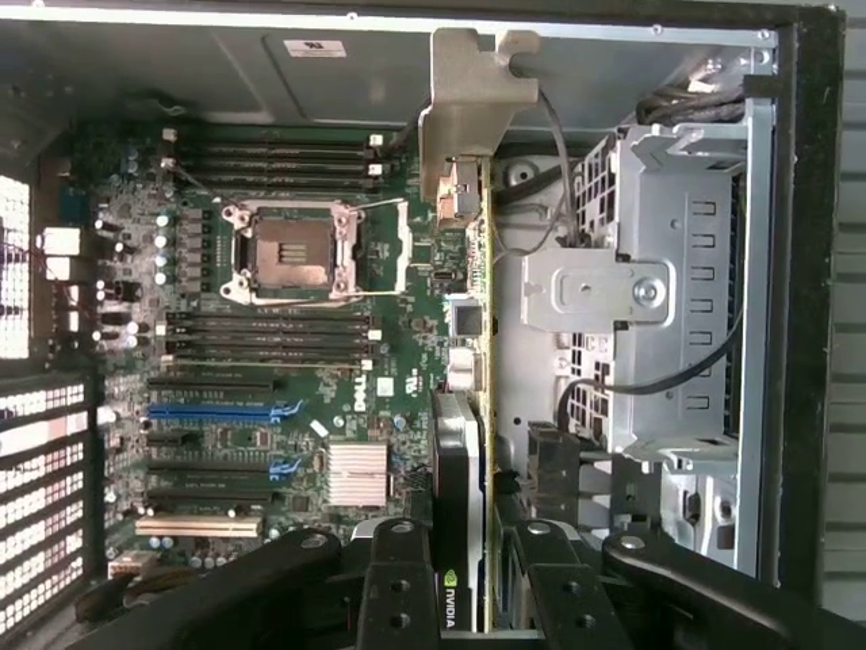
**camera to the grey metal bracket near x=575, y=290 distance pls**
30.9 cm

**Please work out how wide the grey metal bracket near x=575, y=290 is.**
4.8 cm

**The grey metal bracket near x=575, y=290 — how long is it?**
8.6 cm

